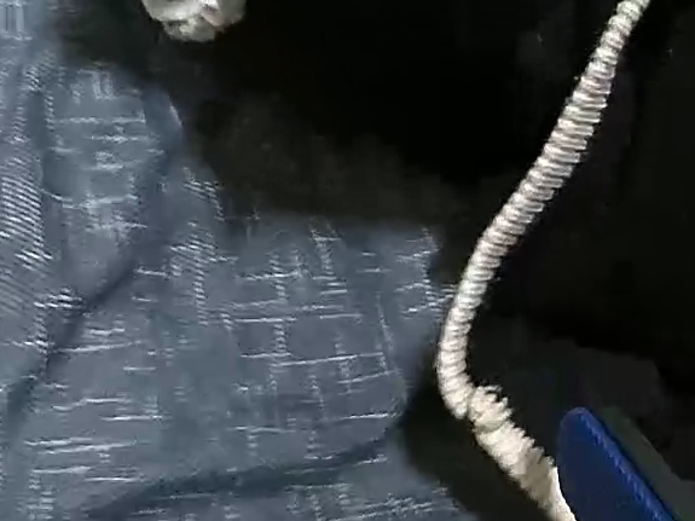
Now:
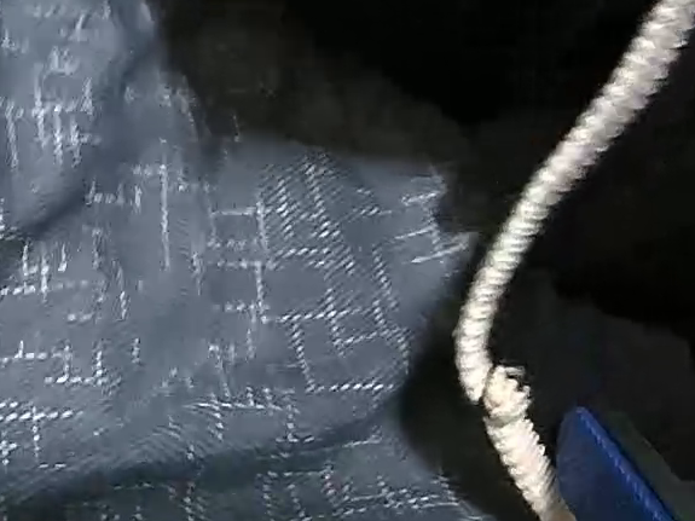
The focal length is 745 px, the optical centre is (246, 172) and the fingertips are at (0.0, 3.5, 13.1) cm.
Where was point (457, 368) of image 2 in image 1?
[442, 392]
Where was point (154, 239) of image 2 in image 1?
[191, 303]
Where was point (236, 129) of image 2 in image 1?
[255, 210]
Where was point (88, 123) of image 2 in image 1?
[133, 212]
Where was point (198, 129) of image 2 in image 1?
[224, 212]
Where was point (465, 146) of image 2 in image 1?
[458, 207]
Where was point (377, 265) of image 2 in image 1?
[380, 315]
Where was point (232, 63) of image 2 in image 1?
[253, 153]
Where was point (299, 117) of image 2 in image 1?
[310, 195]
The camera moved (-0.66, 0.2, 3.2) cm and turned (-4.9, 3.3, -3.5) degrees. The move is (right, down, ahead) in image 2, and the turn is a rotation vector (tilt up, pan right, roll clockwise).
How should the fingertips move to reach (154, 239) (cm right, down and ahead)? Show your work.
Match in image 1: (191, 303)
Lens distortion: small
With the camera's turn undone = (191, 303) rotated by (4.9, -3.3, 3.5) degrees = (143, 234)
Parallax in x = 143 - 154 = -11 px
Pixels from centre = 143 - 246 = -103 px
Depth = (focal length * move right - pixels from centre * move ahead) / parallax = (745 * (-0.66) - (-103) * 3.2) / (-11) = (-491.7 - (-329.6)) / (-11) = -162.1 / (-11) = 14.7 cm
Right of the camera = (x - centre x) * depth / focal length = (154 - 246) * 14.7 / 745 = -1.8 cm
Down from the camera = (y - centre y) * depth / focal length = (239 - 172) * 14.7 / 745 = 1.3 cm
Offset = (right, down, depth) - fingertips = (-1.8, 1.3, 14.7) - (0.0, 3.5, 13.1) = (-1.8, -2.2, 1.6) cm
Between the fingers? no
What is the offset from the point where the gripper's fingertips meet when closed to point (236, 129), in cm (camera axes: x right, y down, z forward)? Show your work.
Match in image 1: (255, 210)
Lens distortion: small
With the camera's turn undone = (255, 210) rotated by (4.9, -3.3, 3.5) degrees = (212, 145)
Parallax in x = 212 - 236 = -24 px
Pixels from centre = 212 - 246 = -34 px
Depth = (focal length * move right - pixels from centre * move ahead) / parallax = (745 * (-0.66) - (-34) * 3.2) / (-24) = (-491.7 - (-108.8)) / (-24) = -382.9 / (-24) = 16.0 cm
Right of the camera = (x - centre x) * depth / focal length = (236 - 246) * 16.0 / 745 = -0.2 cm
Down from the camera = (y - centre y) * depth / focal length = (129 - 172) * 16.0 / 745 = -0.9 cm
Offset = (right, down, depth) - fingertips = (-0.2, -0.9, 16.0) - (0.0, 3.5, 13.1) = (-0.2, -4.4, 2.9) cm
Between the fingers? no
